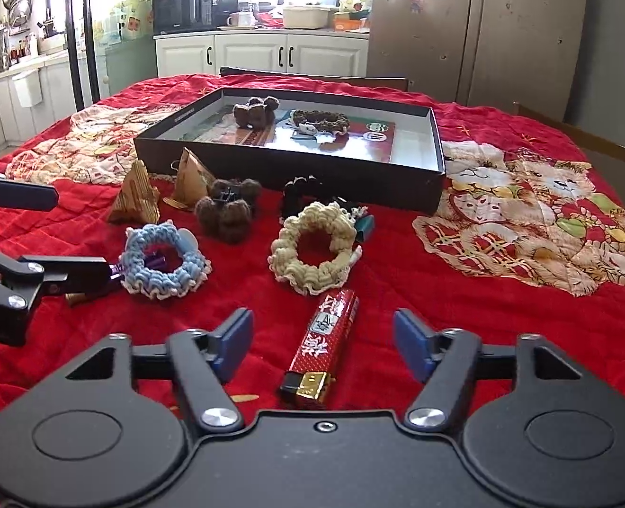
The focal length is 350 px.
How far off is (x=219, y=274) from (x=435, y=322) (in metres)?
0.148

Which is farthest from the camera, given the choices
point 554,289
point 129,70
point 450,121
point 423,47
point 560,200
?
point 129,70

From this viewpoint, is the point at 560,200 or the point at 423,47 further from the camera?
the point at 423,47

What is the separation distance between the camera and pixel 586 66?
39.70 inches

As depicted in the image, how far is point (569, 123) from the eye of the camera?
47.01 inches

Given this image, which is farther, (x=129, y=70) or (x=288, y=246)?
(x=129, y=70)

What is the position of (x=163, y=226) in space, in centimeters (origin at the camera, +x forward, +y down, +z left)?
(23.9, -1.9, 10.8)

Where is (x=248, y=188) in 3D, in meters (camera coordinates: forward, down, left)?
(0.281, -0.053, 0.052)

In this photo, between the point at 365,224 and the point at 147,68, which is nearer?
the point at 365,224

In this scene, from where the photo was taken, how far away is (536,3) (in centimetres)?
92.1

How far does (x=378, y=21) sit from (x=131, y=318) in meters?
1.426

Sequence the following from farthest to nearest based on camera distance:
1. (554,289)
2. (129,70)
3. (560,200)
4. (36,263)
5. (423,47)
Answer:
1. (129,70)
2. (423,47)
3. (560,200)
4. (554,289)
5. (36,263)

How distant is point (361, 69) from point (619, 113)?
1.265 meters

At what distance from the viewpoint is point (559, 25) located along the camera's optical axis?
940 mm

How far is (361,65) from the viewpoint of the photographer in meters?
1.619

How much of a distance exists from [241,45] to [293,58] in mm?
322

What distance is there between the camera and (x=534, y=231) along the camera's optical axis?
0.946 feet

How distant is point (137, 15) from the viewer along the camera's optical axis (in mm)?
1683

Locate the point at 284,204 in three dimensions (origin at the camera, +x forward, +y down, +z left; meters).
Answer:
(0.292, -0.041, 0.024)

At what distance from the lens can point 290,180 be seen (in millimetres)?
319

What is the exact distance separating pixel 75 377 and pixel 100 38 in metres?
2.287

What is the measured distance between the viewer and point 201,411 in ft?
0.194

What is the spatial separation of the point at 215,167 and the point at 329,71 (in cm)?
162.5
